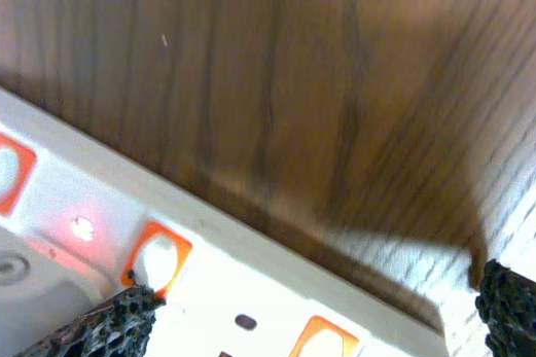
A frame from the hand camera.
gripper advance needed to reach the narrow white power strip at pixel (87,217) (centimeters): 1.1
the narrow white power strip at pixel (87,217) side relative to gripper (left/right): left
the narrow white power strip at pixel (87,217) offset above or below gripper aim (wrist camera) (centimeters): up 2.2
